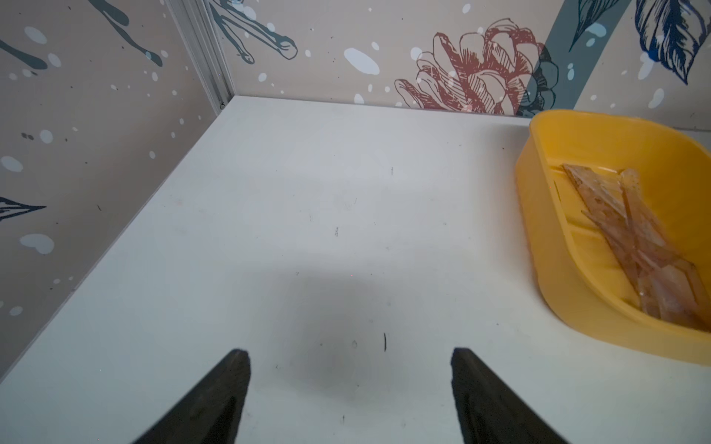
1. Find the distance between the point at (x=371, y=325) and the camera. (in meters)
I'd say 0.223 m.
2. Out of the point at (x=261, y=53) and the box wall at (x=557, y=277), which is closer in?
The box wall at (x=557, y=277) is the nearer one.
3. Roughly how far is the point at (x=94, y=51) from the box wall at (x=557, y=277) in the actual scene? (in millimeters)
About 520 mm, straight-line.
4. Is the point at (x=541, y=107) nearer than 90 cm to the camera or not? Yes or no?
yes
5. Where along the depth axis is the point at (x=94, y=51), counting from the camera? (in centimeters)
I'd estimate 28.2 cm.
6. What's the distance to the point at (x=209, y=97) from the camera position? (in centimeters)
Looks like 45.6 cm.
